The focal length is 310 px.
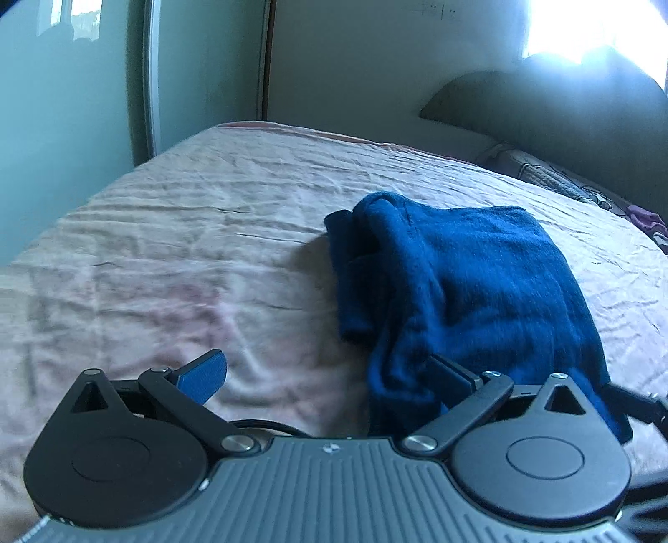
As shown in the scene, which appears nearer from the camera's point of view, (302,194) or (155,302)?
(155,302)

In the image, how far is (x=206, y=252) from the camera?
243mm

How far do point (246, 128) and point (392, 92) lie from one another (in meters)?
0.934

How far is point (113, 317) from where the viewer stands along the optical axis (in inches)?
6.86

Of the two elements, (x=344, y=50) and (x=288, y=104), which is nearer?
(x=344, y=50)

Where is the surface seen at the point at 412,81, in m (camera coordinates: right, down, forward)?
(0.365, -0.878, 1.142)

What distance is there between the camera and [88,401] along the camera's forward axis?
69 mm

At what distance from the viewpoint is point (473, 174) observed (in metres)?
0.530

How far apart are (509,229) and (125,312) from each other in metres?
0.336

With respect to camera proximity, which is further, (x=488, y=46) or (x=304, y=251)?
(x=488, y=46)

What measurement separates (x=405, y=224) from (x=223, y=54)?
1.098m

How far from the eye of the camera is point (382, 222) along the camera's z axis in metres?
0.241

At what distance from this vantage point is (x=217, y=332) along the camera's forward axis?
18.2 centimetres

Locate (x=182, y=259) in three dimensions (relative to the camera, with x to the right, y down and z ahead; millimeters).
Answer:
(-118, -16, 230)

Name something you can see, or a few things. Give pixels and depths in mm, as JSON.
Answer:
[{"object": "blue fleece garment", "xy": [471, 284], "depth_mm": 197}, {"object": "big pink bed sheet", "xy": [175, 259], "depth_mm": 230}]

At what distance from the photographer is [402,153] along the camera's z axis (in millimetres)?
569

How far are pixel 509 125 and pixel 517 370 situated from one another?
1.432 m

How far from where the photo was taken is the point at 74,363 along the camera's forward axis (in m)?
0.140
